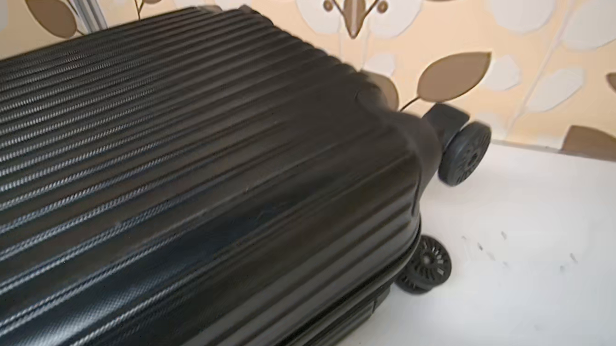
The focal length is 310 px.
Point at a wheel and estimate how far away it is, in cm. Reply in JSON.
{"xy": [426, 272], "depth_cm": 34.0}
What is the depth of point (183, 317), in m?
0.157
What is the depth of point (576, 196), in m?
0.426
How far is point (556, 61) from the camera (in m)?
0.450
